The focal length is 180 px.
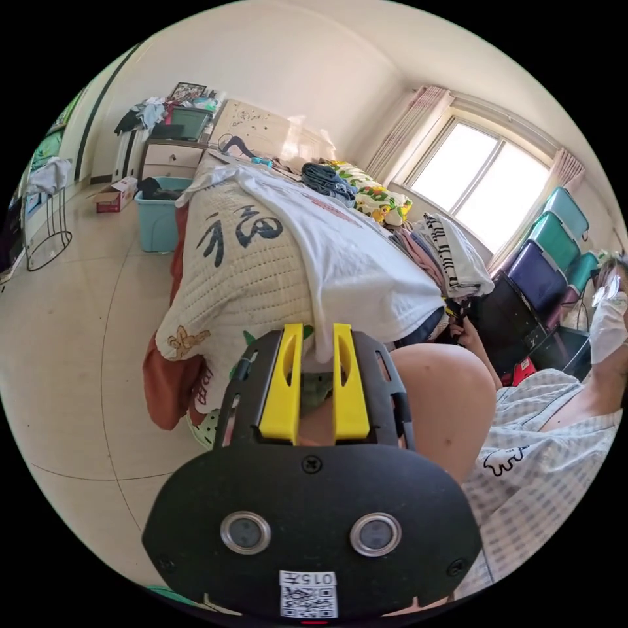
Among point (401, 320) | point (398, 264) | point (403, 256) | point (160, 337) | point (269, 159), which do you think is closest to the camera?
point (160, 337)

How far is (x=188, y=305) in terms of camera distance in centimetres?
19.8

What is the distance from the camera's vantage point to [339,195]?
1035 mm

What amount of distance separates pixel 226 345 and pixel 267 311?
0.294ft

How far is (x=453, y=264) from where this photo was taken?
744 millimetres

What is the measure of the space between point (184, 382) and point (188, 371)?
0.028 m

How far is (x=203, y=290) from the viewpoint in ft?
0.643

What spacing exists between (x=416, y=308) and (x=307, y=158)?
3234 millimetres

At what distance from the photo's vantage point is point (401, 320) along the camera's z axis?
295mm

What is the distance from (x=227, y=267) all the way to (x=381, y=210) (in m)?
1.982

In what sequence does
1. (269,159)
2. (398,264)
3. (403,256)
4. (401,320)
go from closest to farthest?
(401,320) → (398,264) → (403,256) → (269,159)

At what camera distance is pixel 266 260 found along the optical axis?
202 mm

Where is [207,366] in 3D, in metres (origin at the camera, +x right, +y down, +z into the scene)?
(-0.203, 0.088, 0.301)

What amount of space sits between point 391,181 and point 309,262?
3201 mm

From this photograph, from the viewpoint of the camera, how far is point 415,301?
14.46 inches

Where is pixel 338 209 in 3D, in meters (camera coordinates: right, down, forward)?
(0.098, -0.475, 0.707)

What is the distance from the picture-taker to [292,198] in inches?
15.90

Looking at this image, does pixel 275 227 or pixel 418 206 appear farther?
pixel 418 206

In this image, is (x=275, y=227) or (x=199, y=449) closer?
(x=275, y=227)

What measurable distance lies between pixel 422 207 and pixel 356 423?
2.987 meters

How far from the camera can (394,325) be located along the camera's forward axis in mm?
285

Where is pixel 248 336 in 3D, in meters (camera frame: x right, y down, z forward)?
(-0.081, 0.020, 0.212)
